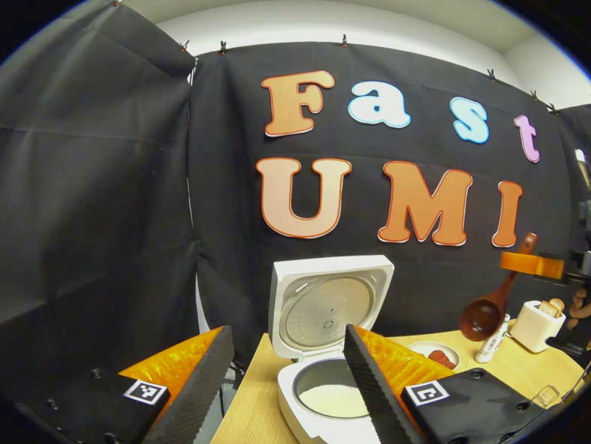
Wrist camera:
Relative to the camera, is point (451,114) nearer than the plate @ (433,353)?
No.
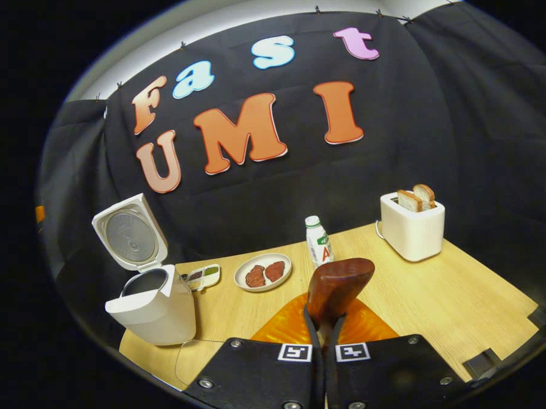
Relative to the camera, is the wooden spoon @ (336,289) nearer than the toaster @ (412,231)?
Yes.
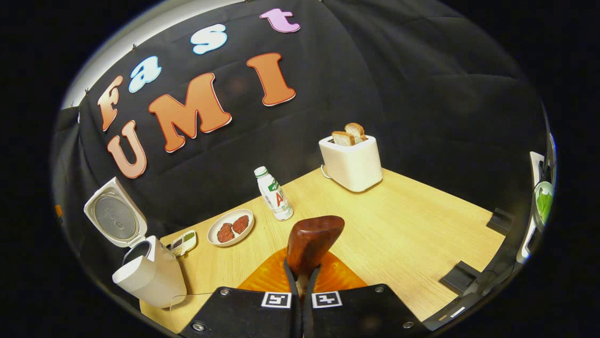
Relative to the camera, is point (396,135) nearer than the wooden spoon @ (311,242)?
No.
